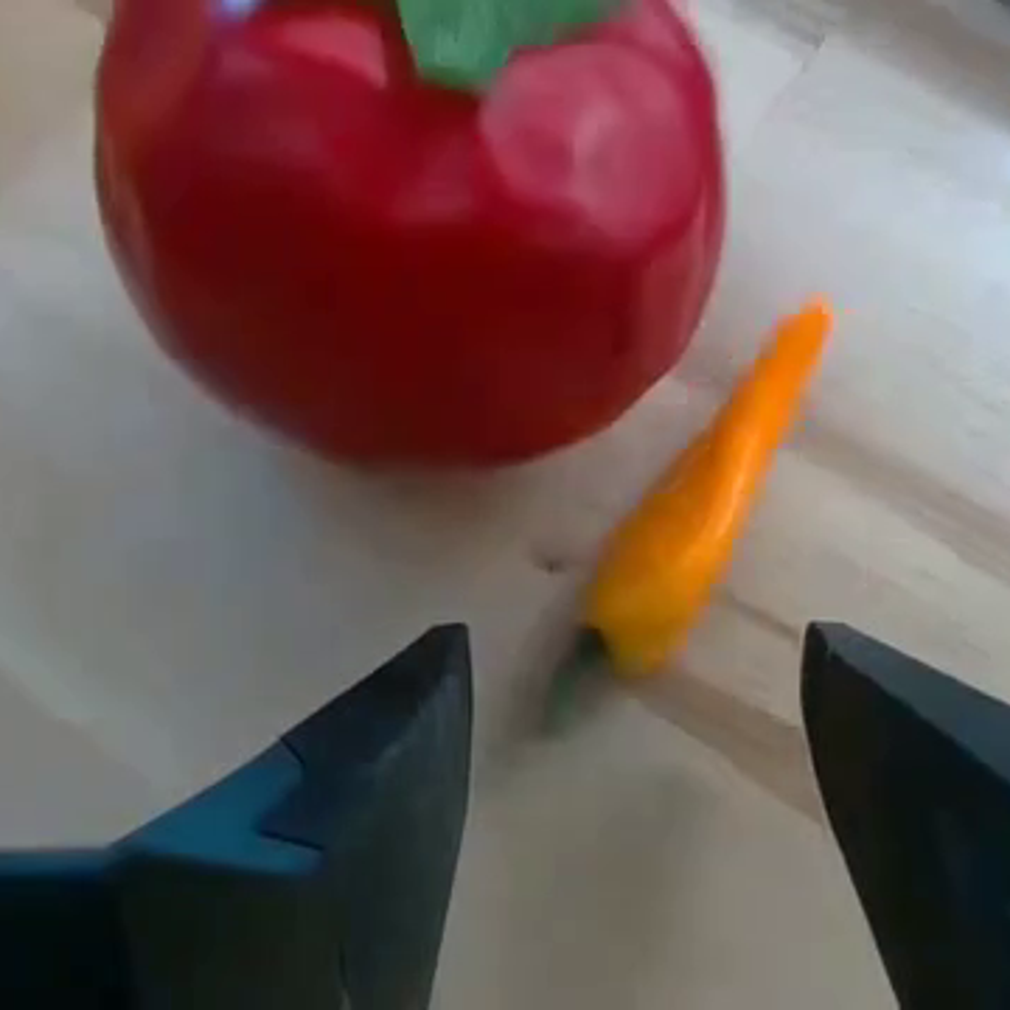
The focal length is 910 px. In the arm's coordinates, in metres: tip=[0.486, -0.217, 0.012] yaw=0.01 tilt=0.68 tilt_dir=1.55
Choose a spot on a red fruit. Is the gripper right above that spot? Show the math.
Red fruit: at (419, 253)
Where the gripper would land: (649, 674)
Error right in the image: about -0.025 m
Error up in the image: about 0.028 m
Image right, in the arm's axes = (cos(yaw), sin(yaw)) = (cos(0.01), sin(0.01)) = (1.000, 0.010)
Image up, in the arm's axes = (-sin(yaw), cos(yaw)) = (-0.010, 1.000)
Move = error right * image right + error up * image up = -0.025 * (1.000, 0.010) + 0.028 * (-0.010, 1.000) = (-0.025, 0.028) m
Goal = tip + move = (0.486, -0.217) + (-0.025, 0.028) = (0.461, -0.189) m
Distance to move = sqrt((-0.025)^2 + 0.028^2) = 0.038 m
Lined up (within 0.02 m)? 0.038 >= 0.02, so no
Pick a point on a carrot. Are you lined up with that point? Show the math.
Carrot: at (669, 551)
Where the gripper would land: (649, 674)
Error right in the image: about 0.002 m
Error up in the image: about 0.014 m
Image right, in the arm's axes = (cos(yaw), sin(yaw)) = (cos(0.01), sin(0.01)) = (1.000, 0.010)
Image up, in the arm's axes = (-sin(yaw), cos(yaw)) = (-0.010, 1.000)
Move = error right * image right + error up * image up = 0.002 * (1.000, 0.010) + 0.014 * (-0.010, 1.000) = (0.002, 0.014) m
Goal = tip + move = (0.486, -0.217) + (0.002, 0.014) = (0.488, -0.203) m
Distance to move = sqrt(0.002^2 + 0.014^2) = 0.014 m
Lined up (within 0.02 m)? 0.014 < 0.02, so yes
